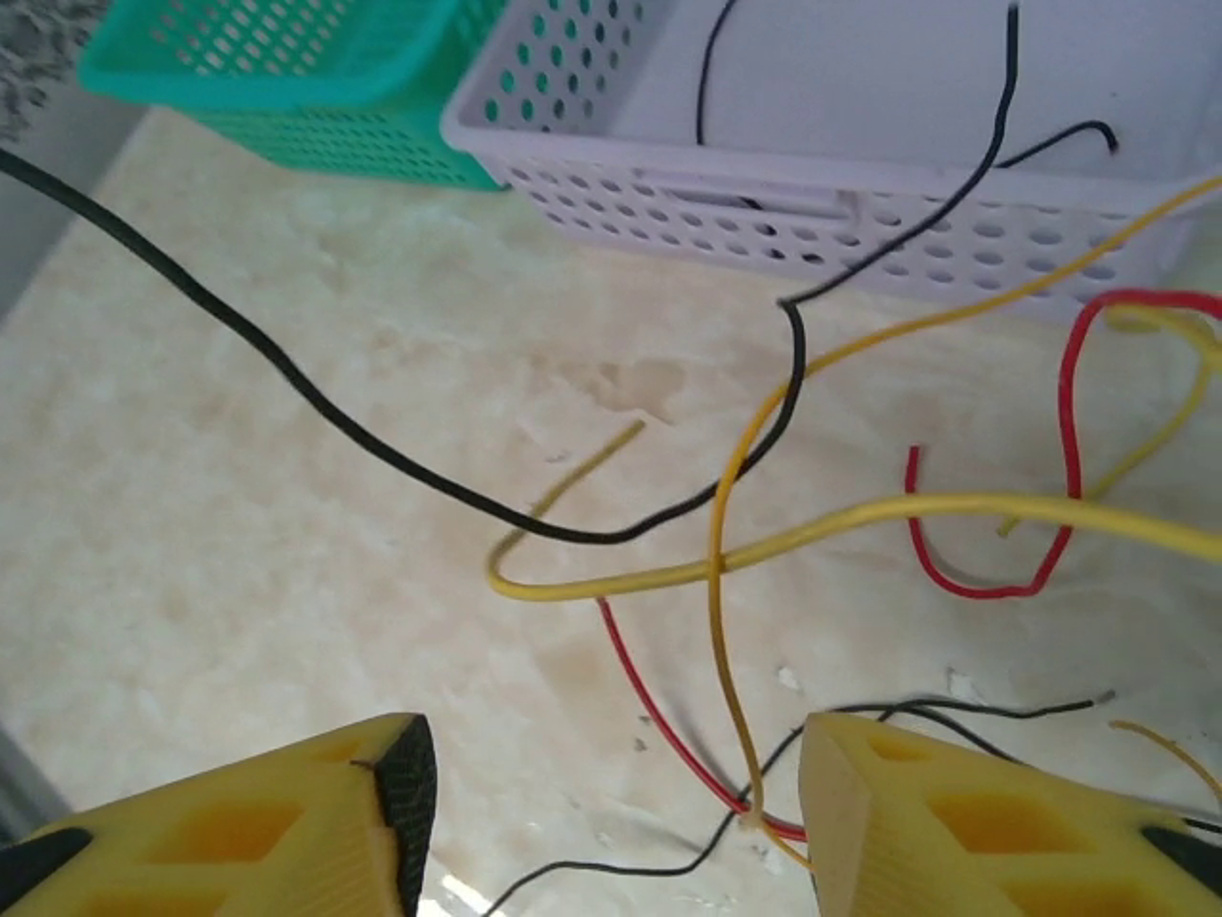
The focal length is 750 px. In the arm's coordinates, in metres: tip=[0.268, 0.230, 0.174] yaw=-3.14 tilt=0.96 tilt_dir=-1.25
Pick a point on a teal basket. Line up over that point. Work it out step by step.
Teal basket: pixel (319, 85)
Spot straight below the gripper: (826, 789)
Error right in the picture ≈ -0.146 m
Error up in the picture ≈ 0.251 m
Picture right, in the arm's axes = (cos(yaw), sin(yaw)) = (cos(-3.14), sin(-3.14)) = (-1.000, -0.002)
Picture up, in the arm's axes = (-sin(yaw), cos(yaw)) = (0.002, -1.000)
Move = error right · picture right + error up · picture up = -0.146 · (-1.000, -0.002) + 0.251 · (0.002, -1.000) = (0.147, -0.251) m
Goal = tip + move = (0.268, 0.230) + (0.147, -0.251) = (0.415, -0.021) m
Distance to move = √(0.147² + (-0.251)²) = 0.291 m
Lined up before moving (within 0.02 m)? 0.291 ≥ 0.02, so no
